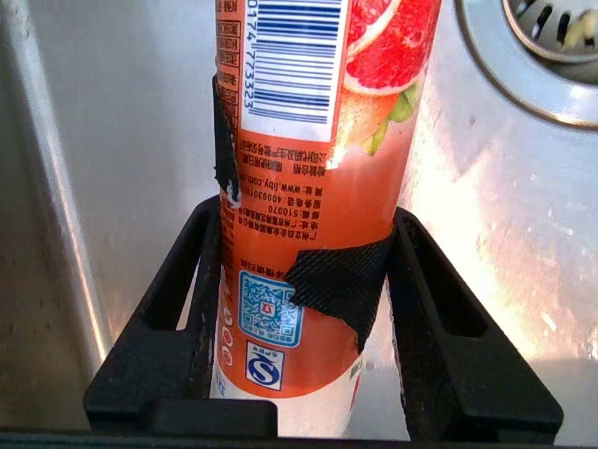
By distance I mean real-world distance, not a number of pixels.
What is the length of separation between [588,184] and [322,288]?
0.150 m

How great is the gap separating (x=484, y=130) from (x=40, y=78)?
0.199 meters

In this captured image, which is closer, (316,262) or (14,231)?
(316,262)

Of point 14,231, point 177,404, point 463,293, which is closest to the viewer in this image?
point 177,404

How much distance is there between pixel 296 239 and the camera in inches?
3.75

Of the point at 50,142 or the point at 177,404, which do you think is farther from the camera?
the point at 50,142

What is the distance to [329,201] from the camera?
0.092 m

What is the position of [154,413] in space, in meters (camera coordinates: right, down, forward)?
(-0.023, 0.031, 0.063)

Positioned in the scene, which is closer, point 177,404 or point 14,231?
point 177,404

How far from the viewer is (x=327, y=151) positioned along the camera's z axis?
3.43 inches

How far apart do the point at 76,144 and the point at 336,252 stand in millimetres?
146

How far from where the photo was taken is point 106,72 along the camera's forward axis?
174 mm

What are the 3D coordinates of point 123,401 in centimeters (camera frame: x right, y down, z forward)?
(-3.0, 3.1, 6.7)

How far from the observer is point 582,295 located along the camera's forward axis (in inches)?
7.68

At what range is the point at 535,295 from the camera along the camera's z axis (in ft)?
0.640

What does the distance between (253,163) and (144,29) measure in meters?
0.121

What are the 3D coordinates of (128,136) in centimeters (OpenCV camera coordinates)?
(-7.9, -4.1, 18.0)

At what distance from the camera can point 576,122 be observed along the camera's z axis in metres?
0.181

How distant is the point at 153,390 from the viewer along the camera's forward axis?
0.227 feet

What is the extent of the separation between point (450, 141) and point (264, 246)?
0.119 metres

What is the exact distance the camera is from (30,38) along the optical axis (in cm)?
17.0

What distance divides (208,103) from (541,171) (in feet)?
0.487

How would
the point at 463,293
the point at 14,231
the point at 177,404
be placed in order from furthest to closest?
the point at 14,231 > the point at 463,293 > the point at 177,404
